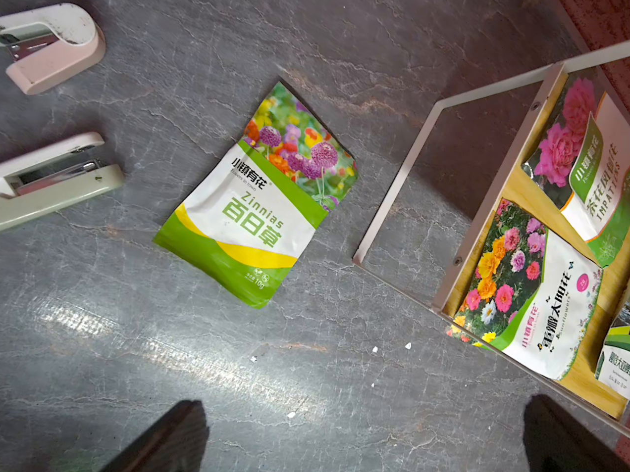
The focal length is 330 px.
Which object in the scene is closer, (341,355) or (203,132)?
(203,132)

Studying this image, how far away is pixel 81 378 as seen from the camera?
0.323 metres

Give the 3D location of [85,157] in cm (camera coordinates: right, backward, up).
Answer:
(-17.9, -29.4, 6.0)

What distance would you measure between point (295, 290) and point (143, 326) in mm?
139

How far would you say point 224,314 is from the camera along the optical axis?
0.348 m

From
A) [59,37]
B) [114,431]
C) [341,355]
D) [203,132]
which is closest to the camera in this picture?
[59,37]

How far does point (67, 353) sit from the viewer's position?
317 millimetres

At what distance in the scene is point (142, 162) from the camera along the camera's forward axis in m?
0.307

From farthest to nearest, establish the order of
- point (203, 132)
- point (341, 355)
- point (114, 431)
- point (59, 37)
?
point (341, 355) > point (114, 431) > point (203, 132) > point (59, 37)

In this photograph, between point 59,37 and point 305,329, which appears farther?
point 305,329

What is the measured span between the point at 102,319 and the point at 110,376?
5.0 centimetres

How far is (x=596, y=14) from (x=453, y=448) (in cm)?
62.2

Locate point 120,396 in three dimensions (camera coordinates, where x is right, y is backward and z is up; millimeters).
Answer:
(-171, -334, -134)

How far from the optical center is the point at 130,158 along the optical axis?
0.304m

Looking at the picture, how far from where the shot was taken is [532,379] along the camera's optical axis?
1.654 feet

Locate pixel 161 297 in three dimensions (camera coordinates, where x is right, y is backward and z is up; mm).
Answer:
(-136, -330, -51)

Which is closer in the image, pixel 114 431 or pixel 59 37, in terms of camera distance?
pixel 59 37

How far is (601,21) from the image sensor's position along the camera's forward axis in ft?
1.360

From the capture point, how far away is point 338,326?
38.6 centimetres

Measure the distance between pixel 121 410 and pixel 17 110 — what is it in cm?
24.7

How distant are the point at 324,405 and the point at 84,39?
386 millimetres

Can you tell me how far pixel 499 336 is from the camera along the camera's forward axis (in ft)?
0.782

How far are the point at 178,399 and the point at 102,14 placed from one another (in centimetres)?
31.8
